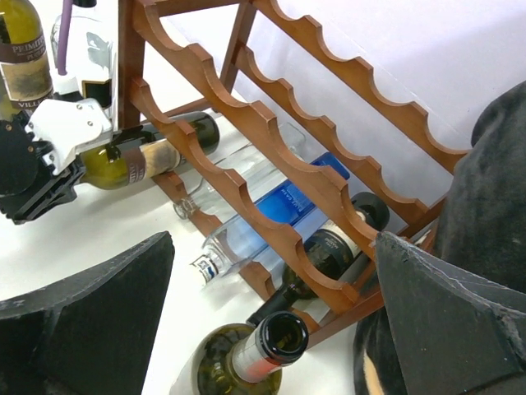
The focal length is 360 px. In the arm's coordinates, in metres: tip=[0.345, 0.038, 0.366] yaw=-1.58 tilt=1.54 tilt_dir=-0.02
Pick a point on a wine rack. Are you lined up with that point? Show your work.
Wine rack: at (318, 181)
Spot straight below the gripper: (192, 348)
Offset right in the image ≈ 0.085 m
Offset up in the image ≈ 0.140 m
Image right, in the arm's axes = (cos(yaw), sin(yaw)) = (cos(-1.58), sin(-1.58)) = (-0.009, -1.000)
Image up, in the arm's axes = (-sin(yaw), cos(yaw)) = (1.000, -0.009)
Move = offset right * image right + offset up * image up = 0.085 * (-0.009, -1.000) + 0.140 * (1.000, -0.009) = (0.139, -0.086) m
Target = tip + move = (0.345, 0.038) + (0.139, -0.086) = (0.484, -0.048) m
Distance to move = sqrt(0.139^2 + (-0.086)^2) = 0.163 m
Lined up (within 0.02 m)? 0.163 >= 0.02, so no
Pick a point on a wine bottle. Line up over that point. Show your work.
Wine bottle: at (1, 20)
Spot straight below the gripper: (192, 348)
Offset right in the image ≈ -0.258 m
Offset up in the image ≈ 0.309 m
Image right, in the arm's axes = (cos(yaw), sin(yaw)) = (cos(-1.58), sin(-1.58)) = (-0.009, -1.000)
Image up, in the arm's axes = (-sin(yaw), cos(yaw)) = (1.000, -0.009)
Move = offset right * image right + offset up * image up = -0.258 * (-0.009, -1.000) + 0.309 * (1.000, -0.009) = (0.311, 0.255) m
Target = tip + move = (0.345, 0.038) + (0.311, 0.255) = (0.656, 0.293) m
Distance to move = sqrt(0.311^2 + 0.255^2) = 0.402 m
Lined up already (within 0.02 m)? 0.402 >= 0.02, so no
